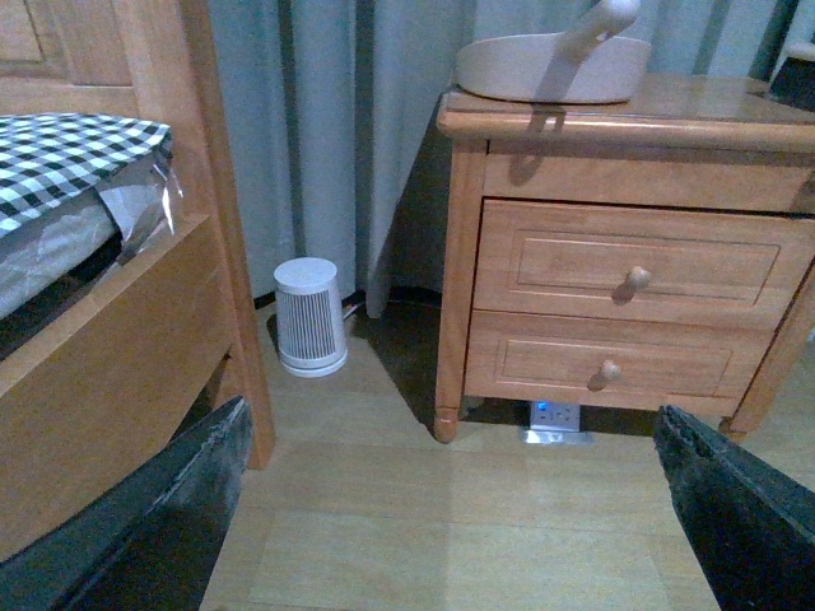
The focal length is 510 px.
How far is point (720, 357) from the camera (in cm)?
64.0
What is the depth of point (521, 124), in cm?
51.3
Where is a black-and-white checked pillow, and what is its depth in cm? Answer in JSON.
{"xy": [70, 141], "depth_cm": 39.4}
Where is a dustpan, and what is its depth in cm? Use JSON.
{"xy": [554, 70], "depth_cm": 52.6}
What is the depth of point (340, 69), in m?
0.817
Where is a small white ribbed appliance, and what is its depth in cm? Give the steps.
Location: (308, 320)
Endpoints: (306, 257), (314, 377)
Size in pixels = sqrt((314 - 306)^2 + (377 - 257)^2) = 120 px
Physical size ≈ 22.0 cm
Distance = focal length * physical size / size in pixels = 510 * 22.0 / 120 = 93.5 cm
